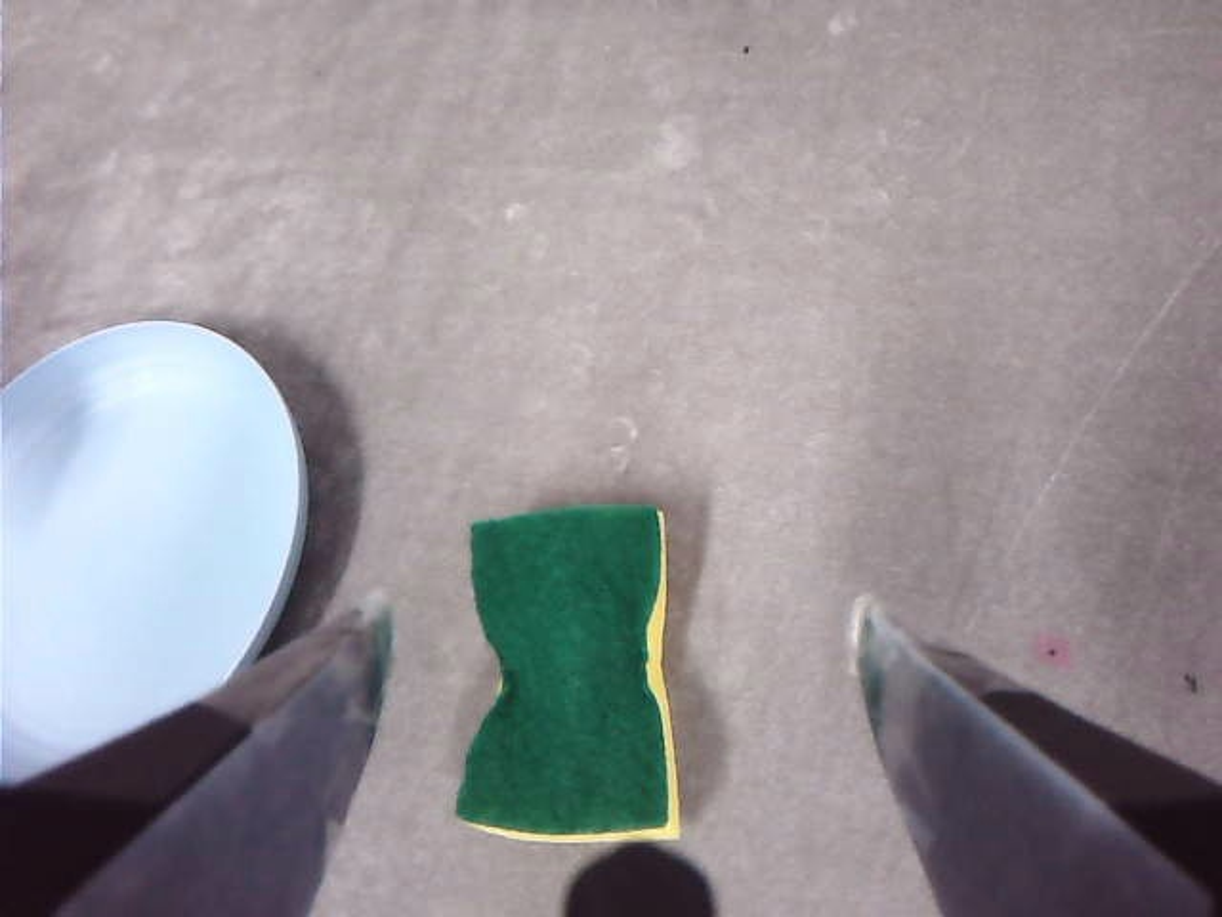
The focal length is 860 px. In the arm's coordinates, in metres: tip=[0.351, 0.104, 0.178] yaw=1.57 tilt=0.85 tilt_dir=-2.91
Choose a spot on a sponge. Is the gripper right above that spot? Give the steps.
Sponge: at (569, 759)
Going straight down, the gripper lands at: (746, 753)
Offset right in the picture: about -0.049 m
Offset up in the picture: about -0.004 m
Picture right, in the arm's axes = (cos(yaw), sin(yaw)) = (cos(1.57), sin(1.57)) = (0.001, 1.000)
Picture up, in the arm's axes = (-sin(yaw), cos(yaw)) = (-1.000, 0.001)
Move = offset right * picture right + offset up * picture up = -0.049 * (0.001, 1.000) + (-0.004) * (-1.000, 0.001) = (0.004, -0.049) m
New position = tip + move = (0.351, 0.104) + (0.004, -0.049) = (0.355, 0.055) m
Length of the move = sqrt(0.004^2 + (-0.049)^2) = 0.049 m
Lined up (within 0.02 m)? 0.049 >= 0.02, so no
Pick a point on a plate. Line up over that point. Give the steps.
Plate: at (155, 478)
Going straight down, the gripper lands at: (746, 753)
Offset right in the picture: about -0.250 m
Offset up in the picture: about 0.118 m
Picture right, in the arm's axes = (cos(yaw), sin(yaw)) = (cos(1.57), sin(1.57)) = (0.001, 1.000)
Picture up, in the arm's axes = (-sin(yaw), cos(yaw)) = (-1.000, 0.001)
Move = offset right * picture right + offset up * picture up = -0.250 * (0.001, 1.000) + 0.118 * (-1.000, 0.001) = (-0.118, -0.250) m
New position = tip + move = (0.351, 0.104) + (-0.118, -0.250) = (0.233, -0.146) m
Length of the move = sqrt((-0.118)^2 + (-0.250)^2) = 0.276 m
Lined up before the move (within 0.02 m)? 0.276 >= 0.02, so no
